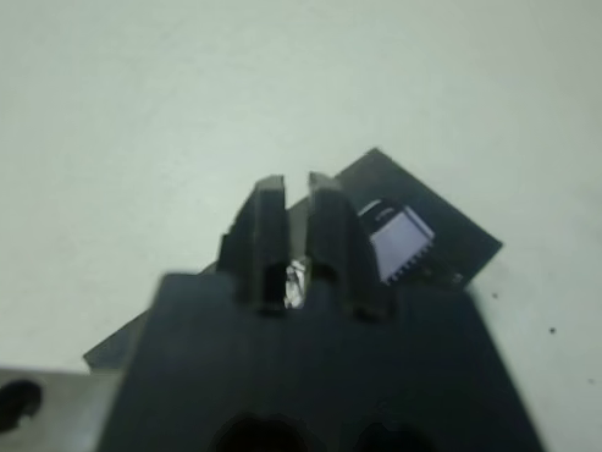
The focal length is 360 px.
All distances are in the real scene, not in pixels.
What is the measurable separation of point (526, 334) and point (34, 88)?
0.20 meters

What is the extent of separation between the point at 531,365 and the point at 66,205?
155 millimetres

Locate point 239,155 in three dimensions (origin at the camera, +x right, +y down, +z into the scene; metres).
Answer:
(-0.023, -0.027, 0.136)

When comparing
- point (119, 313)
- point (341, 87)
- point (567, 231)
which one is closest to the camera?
point (119, 313)

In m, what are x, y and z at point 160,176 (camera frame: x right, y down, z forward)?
(-0.051, -0.018, 0.130)

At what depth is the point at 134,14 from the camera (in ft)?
0.56

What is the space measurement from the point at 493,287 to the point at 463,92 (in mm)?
90

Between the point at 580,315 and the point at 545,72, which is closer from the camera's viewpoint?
the point at 580,315

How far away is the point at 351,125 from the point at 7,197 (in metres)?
0.13

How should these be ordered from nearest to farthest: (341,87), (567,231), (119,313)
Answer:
(119,313) < (567,231) < (341,87)

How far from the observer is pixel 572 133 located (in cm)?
15.0

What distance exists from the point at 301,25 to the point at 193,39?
0.173 ft

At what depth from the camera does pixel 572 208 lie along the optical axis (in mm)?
133

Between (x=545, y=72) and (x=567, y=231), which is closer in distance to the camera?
(x=567, y=231)

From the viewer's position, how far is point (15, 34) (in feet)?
0.52

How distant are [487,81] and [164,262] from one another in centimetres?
15.8

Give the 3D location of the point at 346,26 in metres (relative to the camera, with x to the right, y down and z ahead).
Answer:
(0.022, -0.100, 0.177)

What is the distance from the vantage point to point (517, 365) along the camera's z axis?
0.11 meters

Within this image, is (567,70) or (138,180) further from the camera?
(567,70)

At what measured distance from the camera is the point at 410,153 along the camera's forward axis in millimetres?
142

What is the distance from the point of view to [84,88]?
0.481ft

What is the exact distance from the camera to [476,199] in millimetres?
133

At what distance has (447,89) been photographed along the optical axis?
0.524ft
